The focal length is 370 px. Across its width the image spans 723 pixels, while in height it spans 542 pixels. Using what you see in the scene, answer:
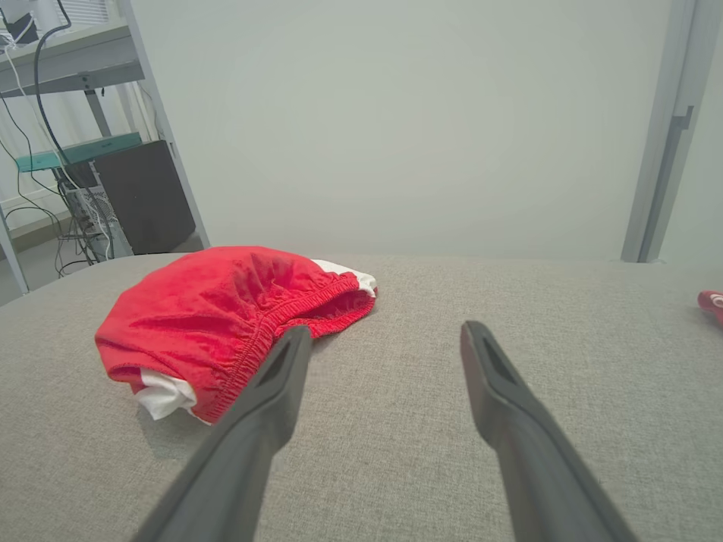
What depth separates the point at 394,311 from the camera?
0.357m

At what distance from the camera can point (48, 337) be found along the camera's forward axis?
417 millimetres

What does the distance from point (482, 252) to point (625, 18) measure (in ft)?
1.444

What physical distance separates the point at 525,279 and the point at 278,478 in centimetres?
30.6

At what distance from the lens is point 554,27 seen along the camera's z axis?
56.4cm

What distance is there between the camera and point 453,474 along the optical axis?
0.208 metres

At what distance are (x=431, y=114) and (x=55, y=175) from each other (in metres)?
1.154

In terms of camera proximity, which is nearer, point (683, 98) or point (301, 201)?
point (683, 98)

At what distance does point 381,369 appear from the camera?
0.289 metres

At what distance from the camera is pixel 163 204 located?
53.22 inches

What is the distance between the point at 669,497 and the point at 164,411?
0.924ft

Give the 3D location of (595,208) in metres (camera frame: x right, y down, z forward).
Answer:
(0.425, -0.113, 0.661)

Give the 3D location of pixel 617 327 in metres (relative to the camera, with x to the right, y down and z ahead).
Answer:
(0.214, 0.048, 0.304)

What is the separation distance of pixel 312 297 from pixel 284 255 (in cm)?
4.9

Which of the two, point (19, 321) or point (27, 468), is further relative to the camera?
point (19, 321)

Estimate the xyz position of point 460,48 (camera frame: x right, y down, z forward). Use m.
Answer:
(0.165, -0.373, 0.617)

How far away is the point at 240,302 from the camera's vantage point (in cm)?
27.7

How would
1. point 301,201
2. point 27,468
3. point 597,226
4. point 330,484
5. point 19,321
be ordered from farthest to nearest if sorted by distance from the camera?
point 301,201, point 597,226, point 19,321, point 27,468, point 330,484

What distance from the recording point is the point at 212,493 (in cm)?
6.2

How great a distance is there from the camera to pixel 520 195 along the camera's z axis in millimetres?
693

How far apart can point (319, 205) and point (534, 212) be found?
44.1 cm

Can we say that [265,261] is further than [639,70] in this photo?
No

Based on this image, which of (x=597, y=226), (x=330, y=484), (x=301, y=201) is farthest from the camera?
(x=301, y=201)
